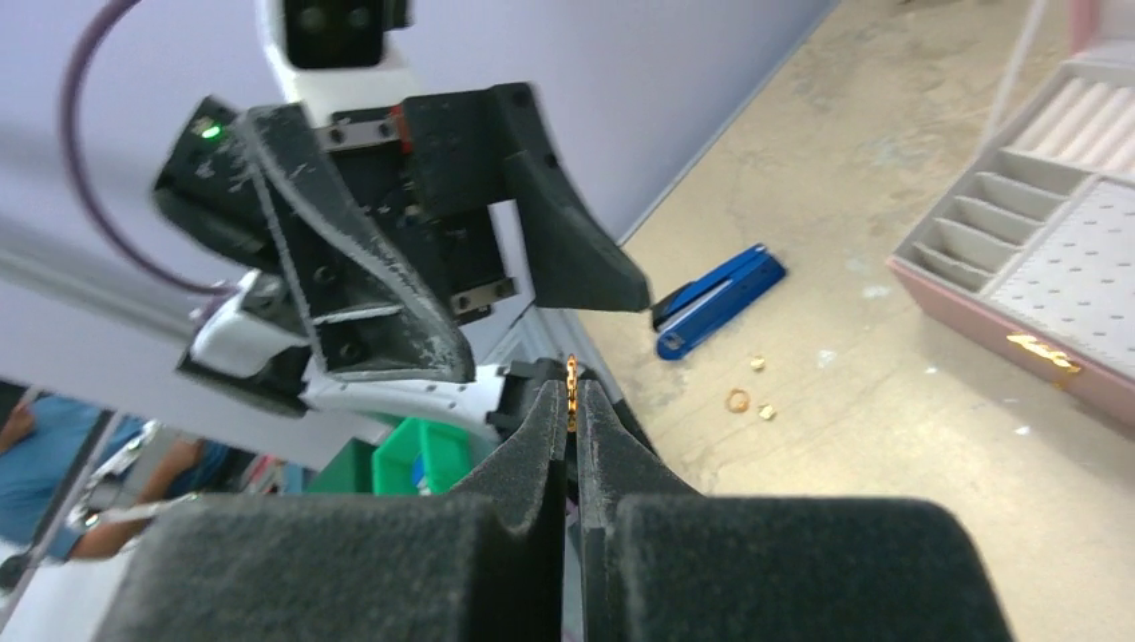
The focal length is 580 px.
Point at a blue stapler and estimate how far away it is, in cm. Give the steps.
Position in the image: (711, 300)
Opposite edges: (658, 339), (768, 253)
Size in the image = √((768 − 658)² + (339 − 253)²) = 140 px
Physical size ≈ 13.9 cm
Distance = focal length × physical size / size in the image = 580 × 13.9 / 140 = 57.6 cm
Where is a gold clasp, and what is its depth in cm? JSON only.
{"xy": [1058, 357], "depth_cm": 31.9}
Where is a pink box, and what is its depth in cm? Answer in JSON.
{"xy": [1011, 264], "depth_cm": 35.1}
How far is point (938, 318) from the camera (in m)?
0.437
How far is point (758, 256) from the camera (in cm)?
56.3
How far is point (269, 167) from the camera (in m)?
0.197
